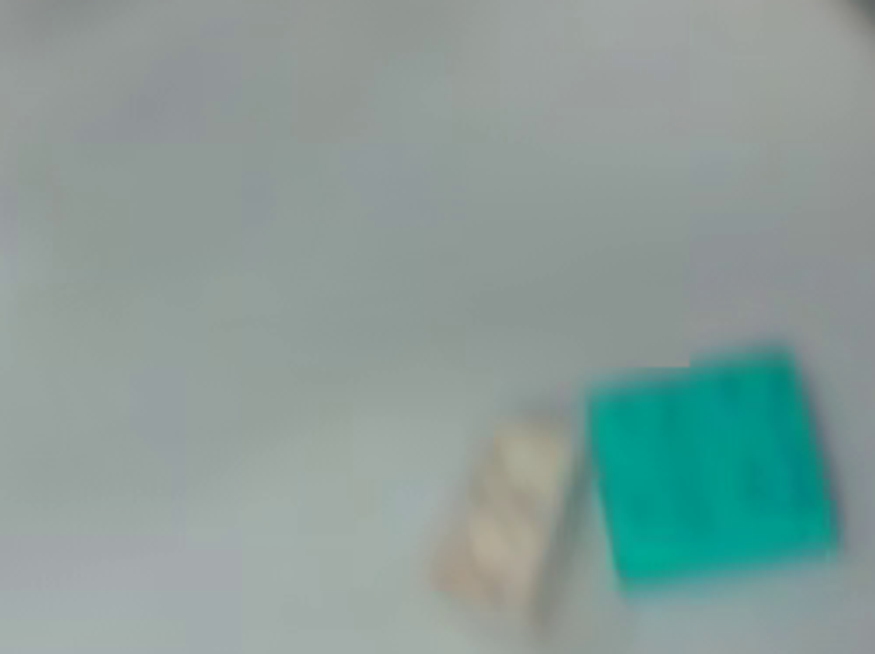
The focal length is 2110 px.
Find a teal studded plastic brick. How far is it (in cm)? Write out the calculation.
Location: (712, 456)
Opposite edges: (600, 495), (819, 448)
Size in the image = √((819 - 600)² + (495 - 448)²) = 224 px
Actual size ≈ 3.2 cm
Distance = focal length · actual size / size in the image = 2110 · 3.2 / 224 = 30.1 cm
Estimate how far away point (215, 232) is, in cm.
36.9
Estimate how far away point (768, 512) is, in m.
0.31
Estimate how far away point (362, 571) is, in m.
0.33
